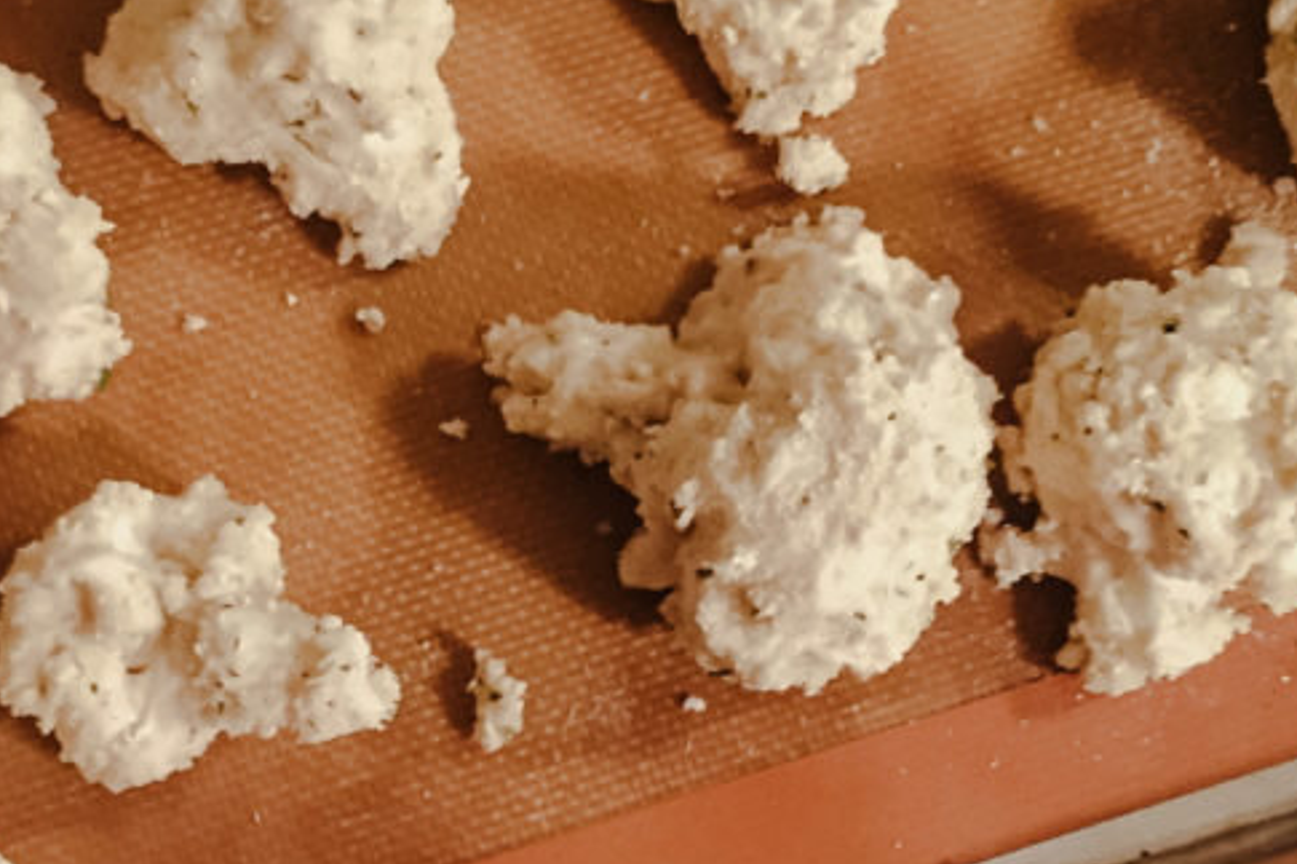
A string stretched from the cauliflower bite at pixel (779, 450) to the spot at pixel (710, 755) would measure 4.0cm.
The direct distance between the spot at pixel (215, 167) and the spot at pixel (589, 57) works out to 4.8cm.
From the lens, the cauliflower bite at pixel (779, 450) is about 21.6cm away.
In camera coordinates, the spot at pixel (589, 57) has a depth of 23.4cm.
In this image, the depth of the spot at pixel (710, 755) is roughly 23.3cm.
The picture puts the spot at pixel (744, 490) at a depth of 21.7cm.
